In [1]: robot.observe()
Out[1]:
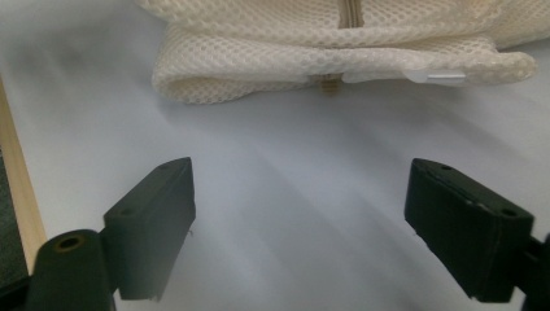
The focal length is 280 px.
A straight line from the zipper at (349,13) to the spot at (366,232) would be 11 cm long.
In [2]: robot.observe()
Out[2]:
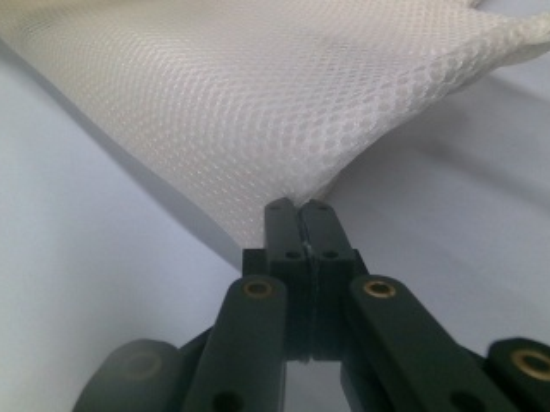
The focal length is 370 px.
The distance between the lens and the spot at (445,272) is 14 cm.
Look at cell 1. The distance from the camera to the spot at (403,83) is 17 cm.
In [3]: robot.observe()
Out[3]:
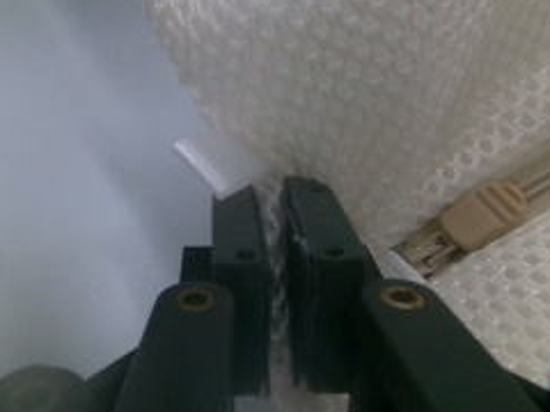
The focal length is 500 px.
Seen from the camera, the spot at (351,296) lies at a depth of 8 cm.
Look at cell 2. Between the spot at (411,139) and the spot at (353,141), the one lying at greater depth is the spot at (411,139).
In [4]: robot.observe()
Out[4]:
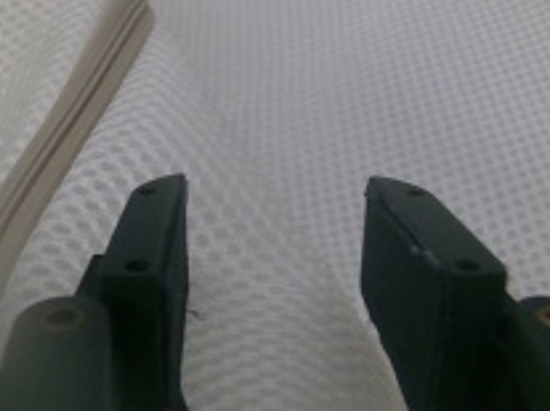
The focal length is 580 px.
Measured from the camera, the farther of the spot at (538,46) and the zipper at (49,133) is the spot at (538,46).
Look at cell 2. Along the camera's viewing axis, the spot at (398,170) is 17 cm out.
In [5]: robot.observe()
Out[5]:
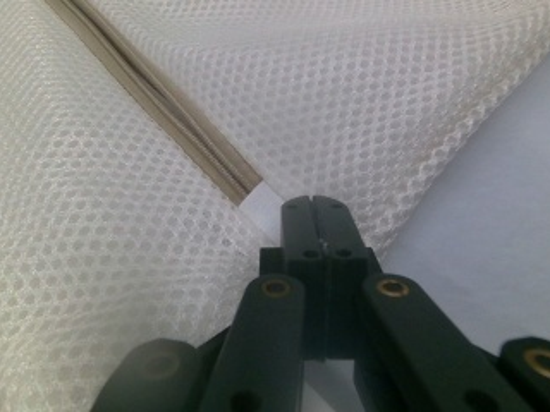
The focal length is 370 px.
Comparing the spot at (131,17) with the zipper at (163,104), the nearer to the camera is the zipper at (163,104).
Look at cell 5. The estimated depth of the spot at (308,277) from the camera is 7 cm.
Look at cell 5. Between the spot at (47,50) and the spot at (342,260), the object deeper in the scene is the spot at (47,50).
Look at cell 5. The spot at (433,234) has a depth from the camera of 10 cm.
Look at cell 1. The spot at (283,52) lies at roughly 14 cm from the camera.
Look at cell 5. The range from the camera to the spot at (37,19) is 17 cm.
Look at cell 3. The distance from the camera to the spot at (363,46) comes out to 9 cm.
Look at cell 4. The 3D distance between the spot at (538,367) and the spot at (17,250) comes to 9 cm.
